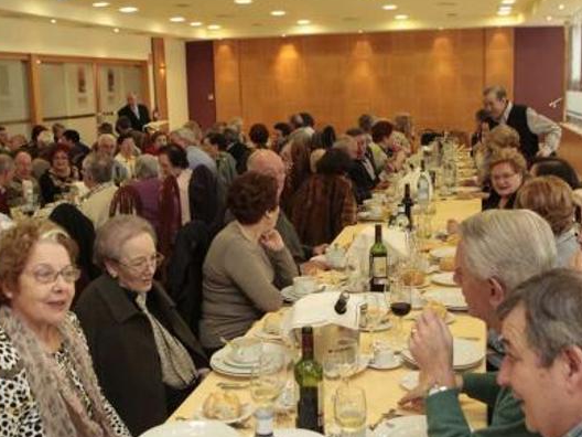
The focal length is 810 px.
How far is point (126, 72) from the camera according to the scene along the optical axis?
18369 mm

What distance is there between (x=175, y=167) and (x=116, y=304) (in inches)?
141

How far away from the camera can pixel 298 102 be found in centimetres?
2176

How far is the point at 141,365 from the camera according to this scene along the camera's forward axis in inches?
113

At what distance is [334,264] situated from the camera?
4.37 meters

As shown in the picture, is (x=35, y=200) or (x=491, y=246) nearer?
(x=491, y=246)

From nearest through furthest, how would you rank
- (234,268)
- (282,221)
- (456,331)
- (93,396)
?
(93,396) < (456,331) < (234,268) < (282,221)

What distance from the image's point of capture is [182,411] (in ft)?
7.99

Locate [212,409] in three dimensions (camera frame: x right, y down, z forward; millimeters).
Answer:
(-230, 557, 2358)

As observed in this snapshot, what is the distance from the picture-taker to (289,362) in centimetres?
240

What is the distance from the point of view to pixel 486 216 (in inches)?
83.8

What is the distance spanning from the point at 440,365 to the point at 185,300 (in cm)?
202

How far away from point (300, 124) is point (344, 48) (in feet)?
32.7

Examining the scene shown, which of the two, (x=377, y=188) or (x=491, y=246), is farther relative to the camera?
(x=377, y=188)

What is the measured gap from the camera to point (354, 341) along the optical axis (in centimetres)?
270

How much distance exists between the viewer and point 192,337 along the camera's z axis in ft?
11.2

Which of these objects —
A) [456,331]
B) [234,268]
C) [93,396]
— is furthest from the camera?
[234,268]

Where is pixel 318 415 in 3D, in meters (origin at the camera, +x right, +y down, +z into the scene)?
(0.07, 0.55, 2.25)

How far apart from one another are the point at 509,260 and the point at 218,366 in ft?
3.74

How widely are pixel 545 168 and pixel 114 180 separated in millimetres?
3422

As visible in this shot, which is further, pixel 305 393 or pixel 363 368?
pixel 363 368

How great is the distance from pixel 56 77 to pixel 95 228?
35.0 feet

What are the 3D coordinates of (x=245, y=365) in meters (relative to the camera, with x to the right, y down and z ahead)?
(-0.15, 0.50, 2.73)
